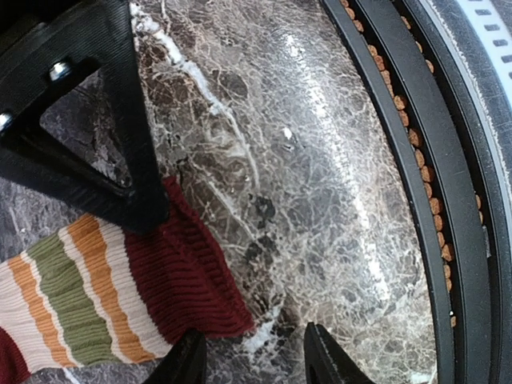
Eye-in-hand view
**Question:** Would the bundled striped sock at (x=98, y=294) be right of centre in a horizontally flipped copy of this image?
(A) no (B) yes
**Answer:** B

**Question:** If you were aiming the camera, would you swing it right or left to put the bundled striped sock at (x=98, y=294) dead centre?
(A) left (B) right
**Answer:** A

